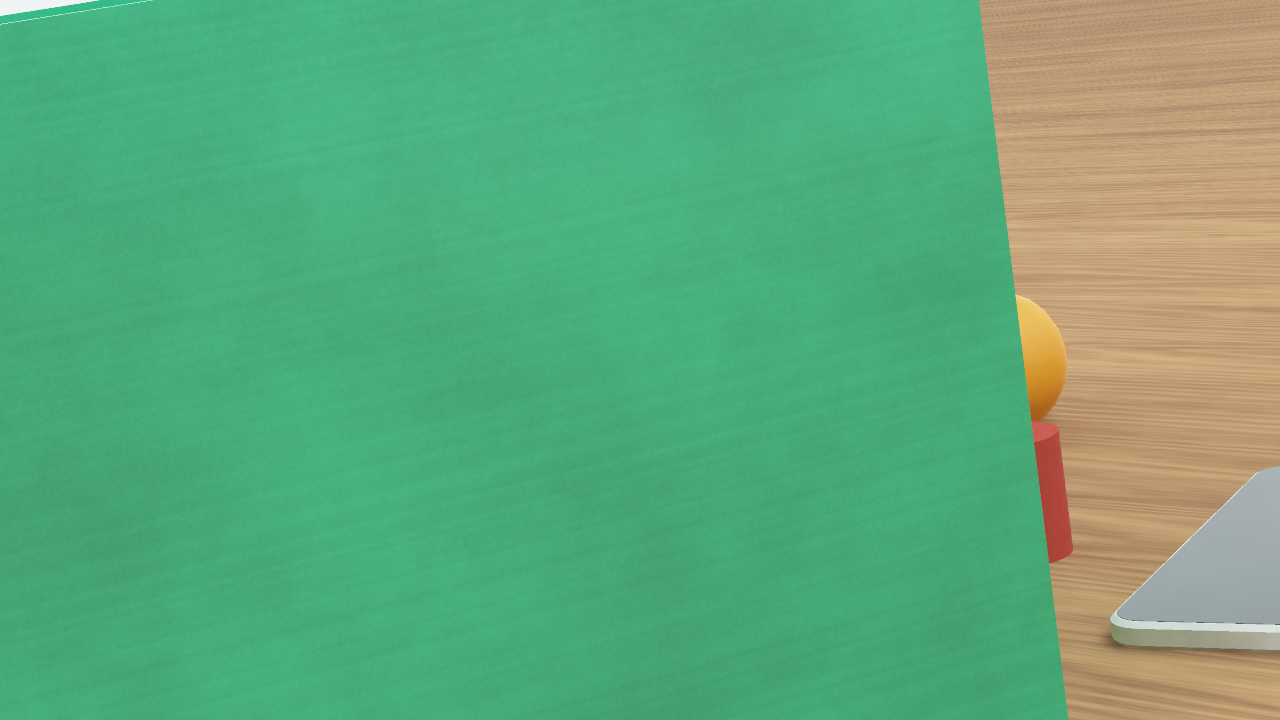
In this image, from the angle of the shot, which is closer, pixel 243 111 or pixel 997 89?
pixel 243 111

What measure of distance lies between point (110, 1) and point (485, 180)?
25.6 centimetres

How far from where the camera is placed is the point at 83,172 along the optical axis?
0.476 meters

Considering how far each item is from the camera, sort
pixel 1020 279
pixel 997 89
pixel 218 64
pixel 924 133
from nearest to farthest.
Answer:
pixel 218 64 < pixel 924 133 < pixel 1020 279 < pixel 997 89

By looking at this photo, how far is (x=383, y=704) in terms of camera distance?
51.4cm

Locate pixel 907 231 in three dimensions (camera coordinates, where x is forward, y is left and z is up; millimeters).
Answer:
(552, -62, 30)

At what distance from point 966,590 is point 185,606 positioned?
188 millimetres

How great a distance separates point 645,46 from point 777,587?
0.128 meters

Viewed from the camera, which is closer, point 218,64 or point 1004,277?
point 218,64

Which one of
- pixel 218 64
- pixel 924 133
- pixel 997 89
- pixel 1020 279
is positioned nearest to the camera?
pixel 218 64

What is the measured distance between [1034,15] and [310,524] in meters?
2.724

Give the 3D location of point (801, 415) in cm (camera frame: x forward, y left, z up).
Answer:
(54.7, -3.7, -1.3)

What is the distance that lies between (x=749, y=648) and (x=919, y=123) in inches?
5.01

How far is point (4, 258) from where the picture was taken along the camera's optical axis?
1.546 feet

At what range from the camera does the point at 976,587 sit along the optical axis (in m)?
0.571

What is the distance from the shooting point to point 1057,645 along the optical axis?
0.582 metres

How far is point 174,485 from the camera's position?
490 millimetres

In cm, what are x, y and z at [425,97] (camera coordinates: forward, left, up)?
(50.2, 4.5, 5.5)

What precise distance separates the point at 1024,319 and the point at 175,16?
0.495 m

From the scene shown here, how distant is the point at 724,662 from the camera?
546 millimetres

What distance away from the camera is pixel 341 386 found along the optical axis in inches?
19.76

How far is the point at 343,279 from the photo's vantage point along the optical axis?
1.639 ft
